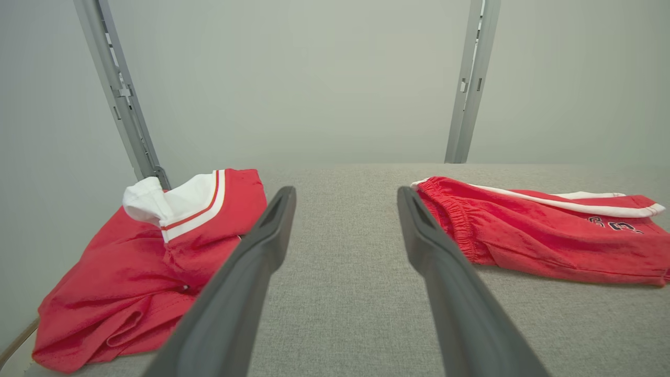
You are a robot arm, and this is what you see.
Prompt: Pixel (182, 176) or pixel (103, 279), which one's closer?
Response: pixel (103, 279)

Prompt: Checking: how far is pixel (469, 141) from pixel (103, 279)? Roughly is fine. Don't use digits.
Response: eighty-eight centimetres

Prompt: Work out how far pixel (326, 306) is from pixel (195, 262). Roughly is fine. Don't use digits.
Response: thirteen centimetres

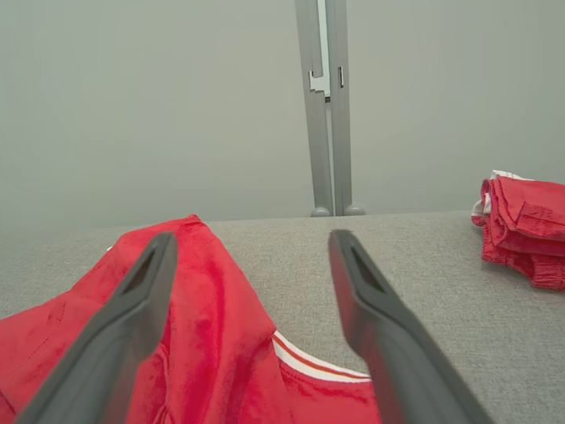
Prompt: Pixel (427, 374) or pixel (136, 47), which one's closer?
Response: pixel (427, 374)

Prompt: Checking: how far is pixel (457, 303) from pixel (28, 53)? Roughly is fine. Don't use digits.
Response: eighty-five centimetres

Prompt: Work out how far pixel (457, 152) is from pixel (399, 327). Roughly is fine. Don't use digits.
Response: seventy centimetres

